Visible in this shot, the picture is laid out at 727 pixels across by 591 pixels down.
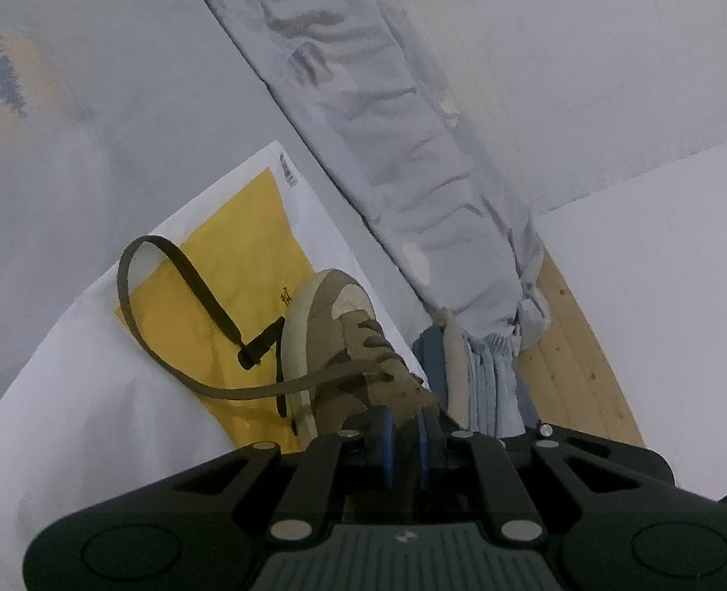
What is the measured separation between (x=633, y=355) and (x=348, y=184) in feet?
3.38

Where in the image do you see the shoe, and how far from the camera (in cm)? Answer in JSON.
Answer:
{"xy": [348, 339], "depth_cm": 23.3}

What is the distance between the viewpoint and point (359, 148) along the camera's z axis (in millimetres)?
692

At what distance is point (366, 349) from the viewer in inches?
8.85

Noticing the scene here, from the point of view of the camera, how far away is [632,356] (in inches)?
39.83

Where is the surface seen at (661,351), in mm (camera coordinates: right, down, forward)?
(937, 164, 965)

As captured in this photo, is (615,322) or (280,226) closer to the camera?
(280,226)

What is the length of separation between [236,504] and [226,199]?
0.20m

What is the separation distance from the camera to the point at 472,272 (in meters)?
0.92

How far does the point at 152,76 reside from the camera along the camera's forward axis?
217 millimetres

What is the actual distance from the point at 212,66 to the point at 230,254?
225 mm

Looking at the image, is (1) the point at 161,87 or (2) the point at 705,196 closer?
(1) the point at 161,87

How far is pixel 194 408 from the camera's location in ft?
0.51

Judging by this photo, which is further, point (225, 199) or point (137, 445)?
point (225, 199)

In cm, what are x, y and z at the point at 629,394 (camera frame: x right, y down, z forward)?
(79.6, 29.2, 94.9)

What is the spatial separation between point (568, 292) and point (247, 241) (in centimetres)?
125.0

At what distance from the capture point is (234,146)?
0.30 m

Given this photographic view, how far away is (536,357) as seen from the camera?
1140mm

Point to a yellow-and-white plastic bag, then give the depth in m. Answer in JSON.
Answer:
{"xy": [226, 280], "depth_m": 0.216}
